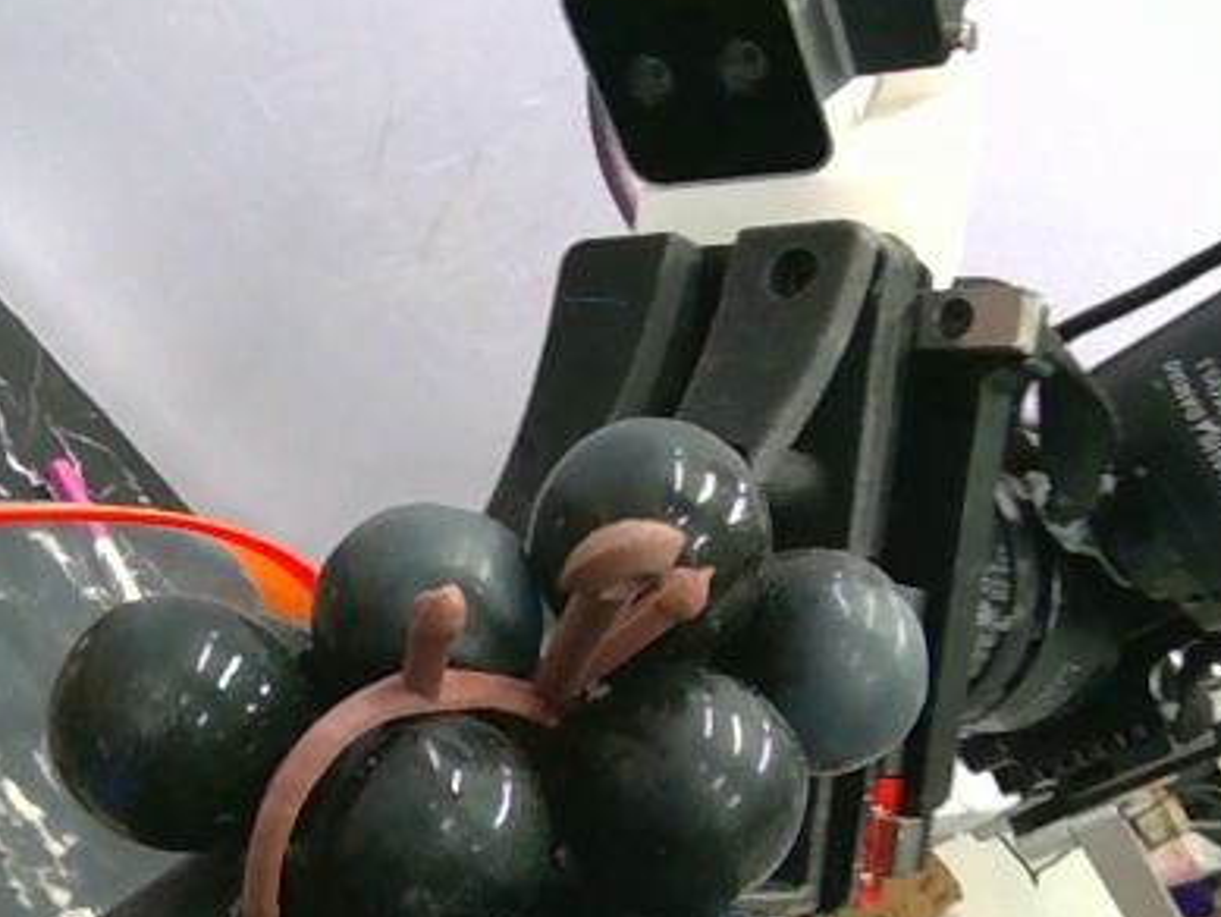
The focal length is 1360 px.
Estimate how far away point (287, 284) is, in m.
0.704
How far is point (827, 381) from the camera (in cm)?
18.8
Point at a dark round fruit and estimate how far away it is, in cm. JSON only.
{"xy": [180, 714], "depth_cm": 10.5}
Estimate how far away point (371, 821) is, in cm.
10.0
